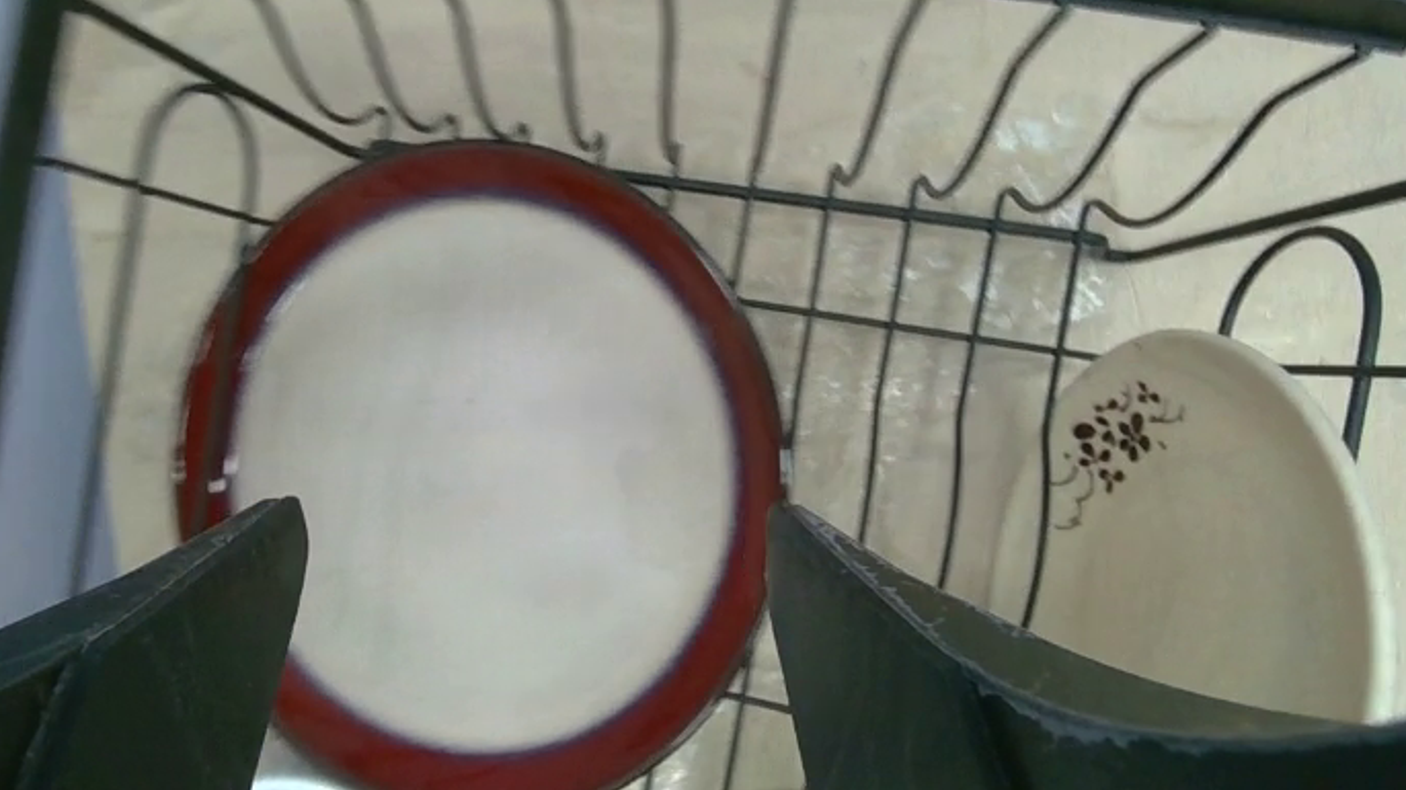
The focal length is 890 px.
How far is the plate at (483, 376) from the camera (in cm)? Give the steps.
True size ≈ 20.1 cm
Edge pixels: (343, 174), (634, 774)
Size in pixels = √((634 - 343)² + (774 - 174)²) = 667 px
Distance from the camera = focal length × true size / size in pixels = 890 × 20.1 / 667 = 26.8 cm
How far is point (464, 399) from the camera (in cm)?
27.7
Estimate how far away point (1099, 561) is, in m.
0.25
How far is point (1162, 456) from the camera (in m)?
0.23
